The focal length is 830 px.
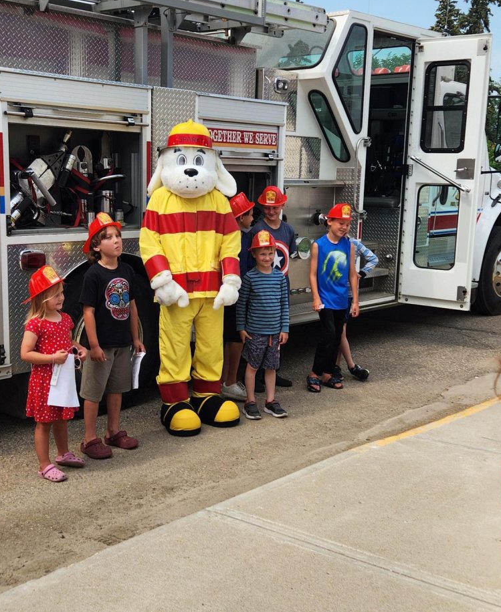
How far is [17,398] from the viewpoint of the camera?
17.1 ft

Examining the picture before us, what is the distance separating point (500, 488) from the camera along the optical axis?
4174 mm

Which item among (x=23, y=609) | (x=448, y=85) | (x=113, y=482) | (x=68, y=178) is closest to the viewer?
(x=23, y=609)

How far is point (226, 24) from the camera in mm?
6167

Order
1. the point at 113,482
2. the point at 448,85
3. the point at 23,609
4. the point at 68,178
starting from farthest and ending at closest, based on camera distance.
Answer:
the point at 448,85 → the point at 68,178 → the point at 113,482 → the point at 23,609

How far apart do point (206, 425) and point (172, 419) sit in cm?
32

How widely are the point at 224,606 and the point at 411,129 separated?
583cm

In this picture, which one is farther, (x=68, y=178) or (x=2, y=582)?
(x=68, y=178)

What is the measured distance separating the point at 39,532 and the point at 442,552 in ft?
5.85

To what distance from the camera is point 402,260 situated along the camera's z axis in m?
8.00

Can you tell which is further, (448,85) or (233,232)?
(448,85)

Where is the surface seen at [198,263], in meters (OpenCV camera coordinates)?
(-0.33, -0.27, 5.20)

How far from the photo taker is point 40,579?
10.5ft

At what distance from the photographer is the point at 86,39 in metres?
5.54

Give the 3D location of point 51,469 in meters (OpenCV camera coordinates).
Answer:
(-1.05, 0.86, 4.36)

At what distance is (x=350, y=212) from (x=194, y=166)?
67.3 inches

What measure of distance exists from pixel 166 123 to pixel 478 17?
31.8 metres

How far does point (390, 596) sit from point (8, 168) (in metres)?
3.04

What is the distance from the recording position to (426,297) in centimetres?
791

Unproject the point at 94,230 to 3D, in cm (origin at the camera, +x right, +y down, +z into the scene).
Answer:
(-89, -43, 470)

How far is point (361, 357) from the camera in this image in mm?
7411

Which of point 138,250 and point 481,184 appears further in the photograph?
point 481,184

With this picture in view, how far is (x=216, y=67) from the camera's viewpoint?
639 cm
